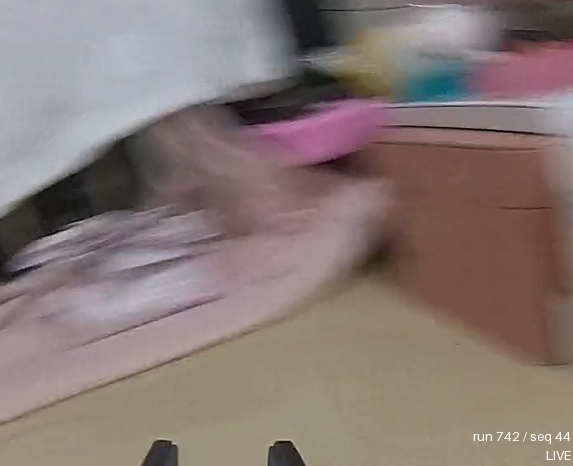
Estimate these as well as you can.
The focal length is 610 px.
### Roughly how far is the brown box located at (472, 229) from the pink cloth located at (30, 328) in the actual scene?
475 millimeters

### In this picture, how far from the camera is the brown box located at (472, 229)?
359 millimeters

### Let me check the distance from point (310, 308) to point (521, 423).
242 millimeters

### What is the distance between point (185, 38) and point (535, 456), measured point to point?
592 millimeters

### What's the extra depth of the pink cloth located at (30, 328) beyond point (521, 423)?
341 millimeters

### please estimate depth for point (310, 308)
493 millimeters

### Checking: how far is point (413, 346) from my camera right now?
382 millimeters

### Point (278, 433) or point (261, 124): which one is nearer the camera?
point (278, 433)

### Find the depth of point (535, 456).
248 millimeters

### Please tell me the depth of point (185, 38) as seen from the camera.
685 millimeters

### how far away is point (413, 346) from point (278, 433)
108 millimeters

